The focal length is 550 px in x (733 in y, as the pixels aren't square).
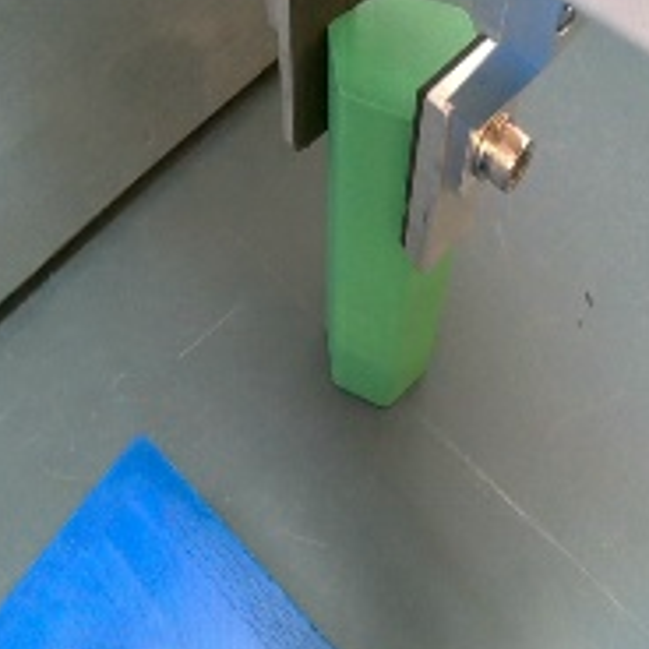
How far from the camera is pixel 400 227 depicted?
145mm

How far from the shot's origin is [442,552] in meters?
0.181

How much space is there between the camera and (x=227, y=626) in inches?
4.98

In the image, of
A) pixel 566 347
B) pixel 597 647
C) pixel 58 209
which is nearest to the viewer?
pixel 597 647

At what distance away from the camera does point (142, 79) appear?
0.806ft

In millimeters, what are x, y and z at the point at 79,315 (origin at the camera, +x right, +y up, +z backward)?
(-100, 3, -226)

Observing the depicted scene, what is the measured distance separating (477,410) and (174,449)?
0.360 feet

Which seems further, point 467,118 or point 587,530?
point 587,530

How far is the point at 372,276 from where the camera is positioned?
16.3cm

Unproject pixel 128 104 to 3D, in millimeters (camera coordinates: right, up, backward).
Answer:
(-87, 74, -244)

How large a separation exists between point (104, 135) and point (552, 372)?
0.199 metres

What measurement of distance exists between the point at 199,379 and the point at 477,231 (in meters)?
0.125

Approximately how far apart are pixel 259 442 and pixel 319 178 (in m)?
0.101

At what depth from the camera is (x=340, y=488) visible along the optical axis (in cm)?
19.1

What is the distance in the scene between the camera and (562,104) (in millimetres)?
269

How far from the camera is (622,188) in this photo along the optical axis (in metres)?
0.244

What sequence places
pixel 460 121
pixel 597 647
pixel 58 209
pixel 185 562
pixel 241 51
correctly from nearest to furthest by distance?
pixel 460 121 < pixel 185 562 < pixel 597 647 < pixel 58 209 < pixel 241 51

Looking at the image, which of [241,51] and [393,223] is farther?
[241,51]

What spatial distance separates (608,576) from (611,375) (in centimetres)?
5.7

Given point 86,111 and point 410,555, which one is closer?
point 410,555

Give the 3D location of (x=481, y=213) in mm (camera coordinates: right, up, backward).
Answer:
(69, 37, -241)

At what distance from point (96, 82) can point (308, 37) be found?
13.7 cm

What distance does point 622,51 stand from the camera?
11.25 inches
